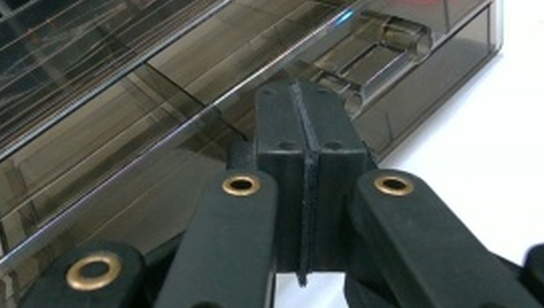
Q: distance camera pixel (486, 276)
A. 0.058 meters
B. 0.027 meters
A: A
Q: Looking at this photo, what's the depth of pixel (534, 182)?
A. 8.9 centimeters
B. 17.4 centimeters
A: B
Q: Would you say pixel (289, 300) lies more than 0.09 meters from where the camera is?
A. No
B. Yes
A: B
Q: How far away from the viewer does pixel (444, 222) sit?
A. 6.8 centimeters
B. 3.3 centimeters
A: A
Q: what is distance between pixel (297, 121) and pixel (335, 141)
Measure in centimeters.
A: 1.3 centimeters
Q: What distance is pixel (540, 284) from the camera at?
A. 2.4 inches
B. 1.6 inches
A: A
